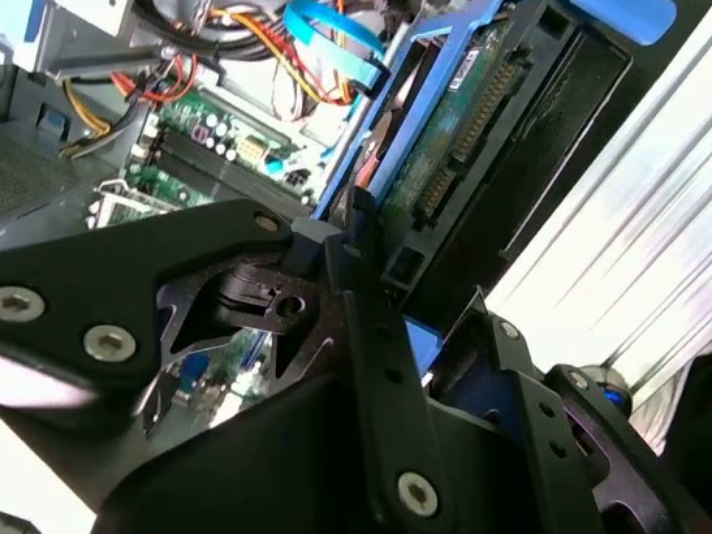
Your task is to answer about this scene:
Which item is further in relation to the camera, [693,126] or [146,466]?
[693,126]

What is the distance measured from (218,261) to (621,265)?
1.358 ft

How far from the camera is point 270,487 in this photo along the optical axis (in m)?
0.064

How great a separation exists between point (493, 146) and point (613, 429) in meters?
0.069

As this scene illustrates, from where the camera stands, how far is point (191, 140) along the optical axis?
1.321 feet

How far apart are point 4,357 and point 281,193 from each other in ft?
1.169

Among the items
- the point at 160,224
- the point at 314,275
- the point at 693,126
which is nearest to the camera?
the point at 160,224

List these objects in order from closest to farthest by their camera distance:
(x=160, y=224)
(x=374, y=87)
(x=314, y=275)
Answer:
(x=160, y=224), (x=314, y=275), (x=374, y=87)

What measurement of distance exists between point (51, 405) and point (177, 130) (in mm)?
372

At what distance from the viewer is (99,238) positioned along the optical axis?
3.40 inches

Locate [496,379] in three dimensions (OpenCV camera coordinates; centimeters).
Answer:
(2.9, 2.4, 10.7)

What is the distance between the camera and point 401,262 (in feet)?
0.441

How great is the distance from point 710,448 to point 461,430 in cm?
74.3

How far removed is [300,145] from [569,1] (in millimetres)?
310

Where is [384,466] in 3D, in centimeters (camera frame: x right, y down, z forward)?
(0.4, 2.5, 6.5)

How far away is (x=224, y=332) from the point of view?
120 mm

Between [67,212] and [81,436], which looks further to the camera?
[67,212]

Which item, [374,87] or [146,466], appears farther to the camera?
[374,87]

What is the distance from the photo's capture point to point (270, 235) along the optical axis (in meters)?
0.111

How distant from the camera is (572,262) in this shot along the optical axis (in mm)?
433

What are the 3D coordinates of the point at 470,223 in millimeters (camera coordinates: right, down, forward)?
(29, -11, 132)

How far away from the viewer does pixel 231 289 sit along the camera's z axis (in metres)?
0.114

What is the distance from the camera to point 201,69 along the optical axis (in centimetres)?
38.7
